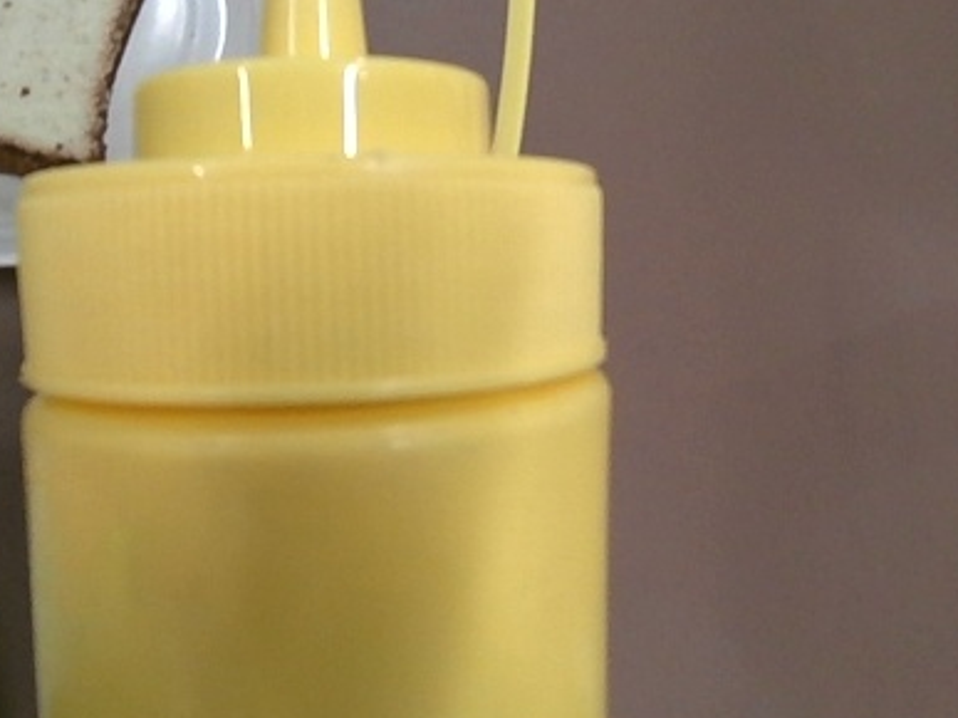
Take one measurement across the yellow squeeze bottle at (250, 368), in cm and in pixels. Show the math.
Physical size ≈ 5.4 cm
Edges: (26, 375), (600, 358)
Apparent size = √((600 − 26)² + (375 − 358)²) = 574 px
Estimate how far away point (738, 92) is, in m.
0.374
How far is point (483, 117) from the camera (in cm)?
10.3
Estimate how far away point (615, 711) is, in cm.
28.4
